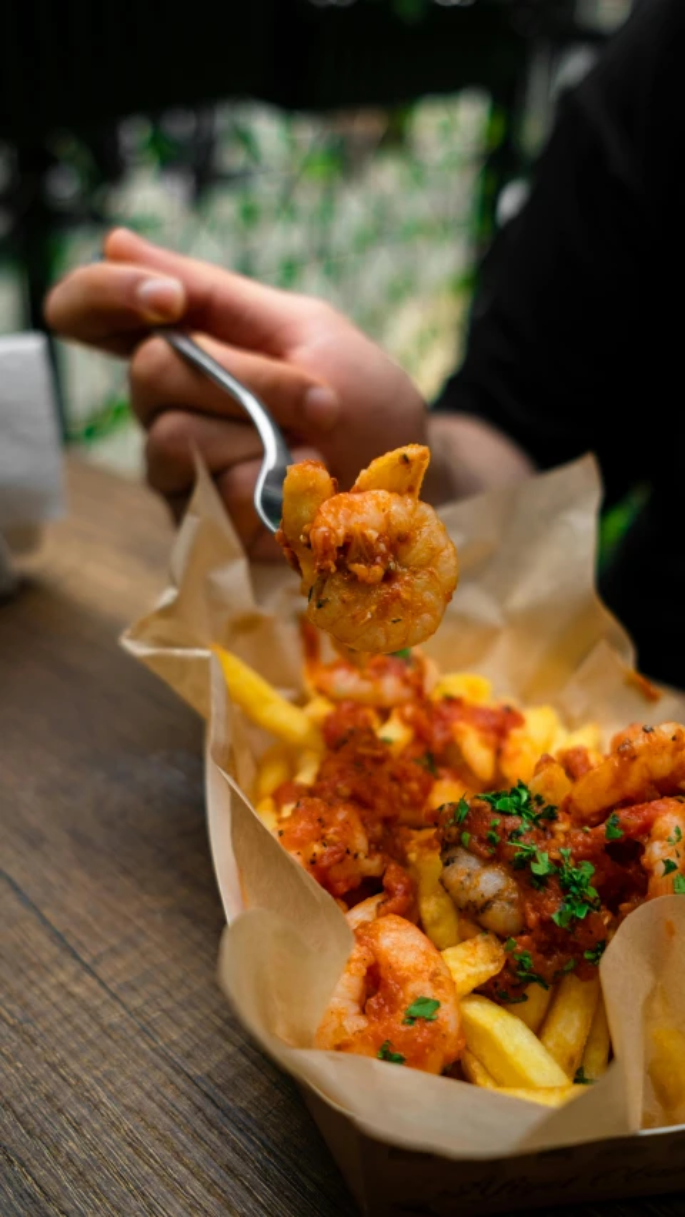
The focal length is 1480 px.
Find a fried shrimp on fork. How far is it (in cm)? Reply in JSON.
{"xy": [370, 552], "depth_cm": 32.4}
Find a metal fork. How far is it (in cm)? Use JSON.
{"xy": [259, 418], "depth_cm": 41.0}
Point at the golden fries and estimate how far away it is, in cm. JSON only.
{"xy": [507, 1046], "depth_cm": 31.2}
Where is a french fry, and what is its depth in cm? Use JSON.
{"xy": [266, 704], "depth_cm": 39.6}
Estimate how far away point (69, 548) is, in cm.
56.9
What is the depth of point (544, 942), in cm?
33.0
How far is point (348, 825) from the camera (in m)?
0.355
